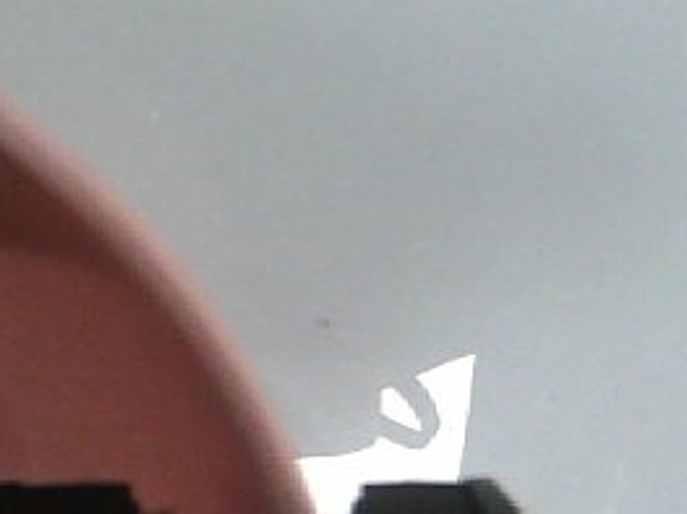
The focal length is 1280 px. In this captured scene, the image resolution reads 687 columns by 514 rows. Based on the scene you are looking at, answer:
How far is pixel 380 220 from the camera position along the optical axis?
157mm

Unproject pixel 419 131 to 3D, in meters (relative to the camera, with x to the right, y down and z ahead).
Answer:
(0.009, -0.015, 0.155)

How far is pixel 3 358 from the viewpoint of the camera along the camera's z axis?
146 millimetres

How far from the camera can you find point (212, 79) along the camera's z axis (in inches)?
5.89

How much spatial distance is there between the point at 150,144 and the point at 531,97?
4.6 cm

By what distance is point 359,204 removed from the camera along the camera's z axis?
15.6 centimetres

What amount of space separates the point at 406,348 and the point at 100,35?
5.3 cm

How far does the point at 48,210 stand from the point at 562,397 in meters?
0.068

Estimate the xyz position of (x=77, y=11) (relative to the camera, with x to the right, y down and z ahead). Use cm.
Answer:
(-3.0, -2.8, 14.5)

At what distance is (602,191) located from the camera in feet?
0.528

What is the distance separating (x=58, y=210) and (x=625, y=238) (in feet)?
0.227

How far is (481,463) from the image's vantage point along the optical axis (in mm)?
165

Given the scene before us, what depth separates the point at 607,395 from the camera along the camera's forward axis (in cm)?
16.6

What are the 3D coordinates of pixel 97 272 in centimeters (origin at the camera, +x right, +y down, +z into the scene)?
(-2.8, 0.2, 14.7)

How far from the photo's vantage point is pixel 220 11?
0.148m

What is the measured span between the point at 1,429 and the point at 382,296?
0.048 meters

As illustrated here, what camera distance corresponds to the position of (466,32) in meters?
0.154
